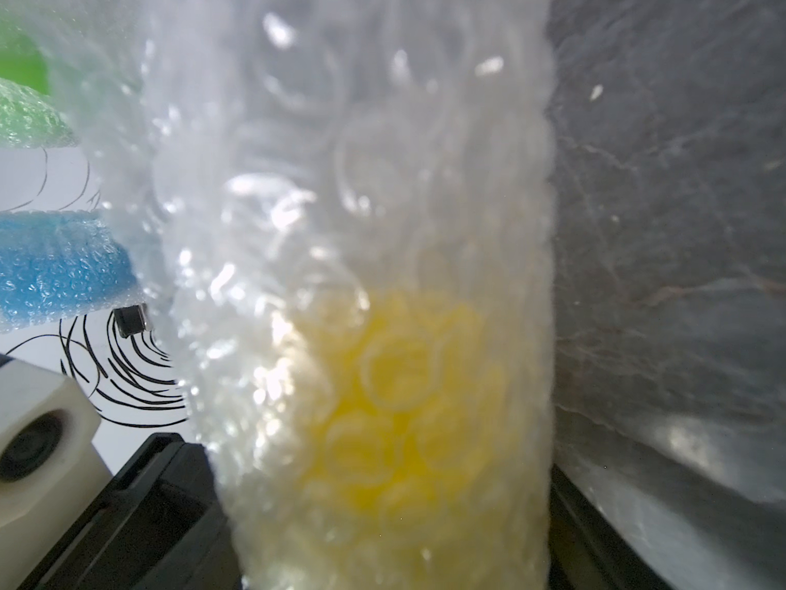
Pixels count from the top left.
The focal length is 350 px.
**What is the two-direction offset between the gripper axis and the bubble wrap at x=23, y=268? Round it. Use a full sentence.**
Aligning the claw with the bubble wrap at x=23, y=268 in gripper coordinates takes 28 centimeters to the left and 2 centimeters down.

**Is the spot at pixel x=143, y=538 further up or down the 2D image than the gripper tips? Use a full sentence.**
The spot at pixel x=143, y=538 is further down in the 2D image.

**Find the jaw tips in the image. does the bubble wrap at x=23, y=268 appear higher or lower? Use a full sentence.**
The bubble wrap at x=23, y=268 is higher in the image.

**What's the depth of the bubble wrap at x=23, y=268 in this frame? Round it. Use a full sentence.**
The bubble wrap at x=23, y=268 has a depth from the camera of 26 centimeters.

